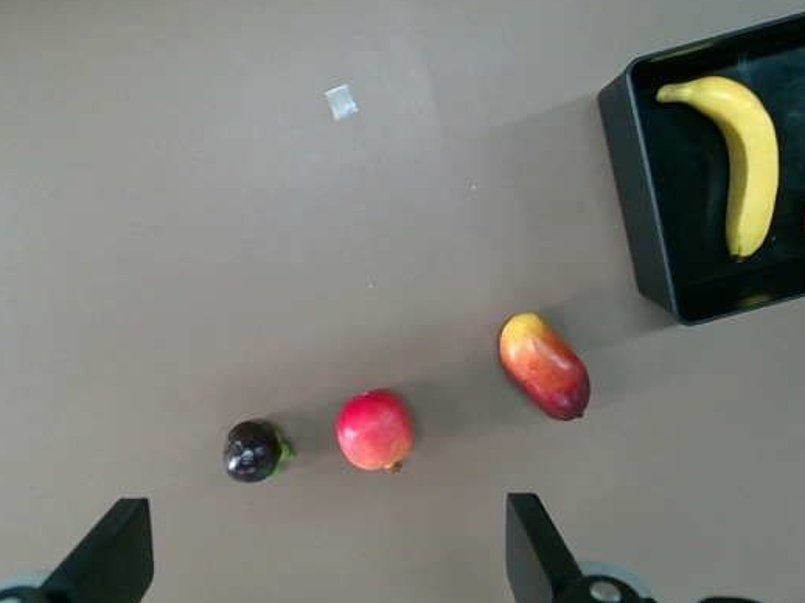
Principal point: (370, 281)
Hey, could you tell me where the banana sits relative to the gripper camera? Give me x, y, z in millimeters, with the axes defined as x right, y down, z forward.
334, -177, 572
